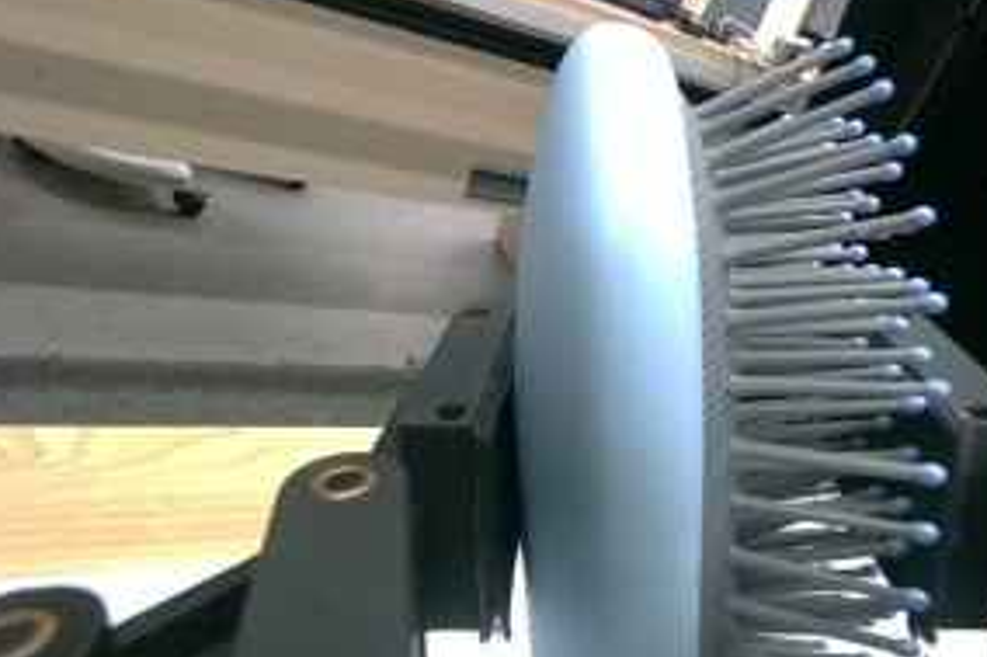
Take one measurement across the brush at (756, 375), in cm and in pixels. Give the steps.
Real size ≈ 4.7 cm
Edges: (519, 375), (922, 375)
Size in the image = 922 − 519 = 403 px
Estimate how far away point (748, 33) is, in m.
1.63
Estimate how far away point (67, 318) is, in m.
1.25
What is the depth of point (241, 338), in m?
1.36
